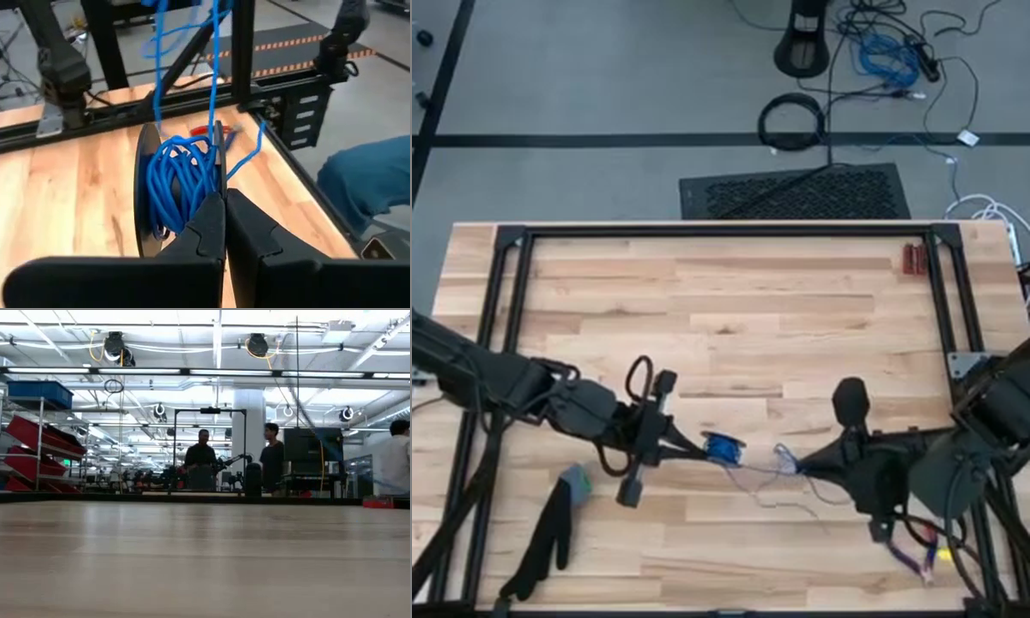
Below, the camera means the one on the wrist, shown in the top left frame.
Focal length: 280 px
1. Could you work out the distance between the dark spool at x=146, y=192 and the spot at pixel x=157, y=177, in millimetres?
Roughly 8 millimetres in a straight line.
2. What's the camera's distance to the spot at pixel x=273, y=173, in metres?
Close to 0.478 metres.
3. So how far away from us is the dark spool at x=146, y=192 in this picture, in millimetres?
Around 118 millimetres.
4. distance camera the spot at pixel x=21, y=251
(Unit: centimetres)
That's 38.4 centimetres.
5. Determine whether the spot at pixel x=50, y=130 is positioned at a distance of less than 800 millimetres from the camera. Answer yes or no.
yes
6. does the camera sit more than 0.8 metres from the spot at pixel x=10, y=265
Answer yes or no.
no
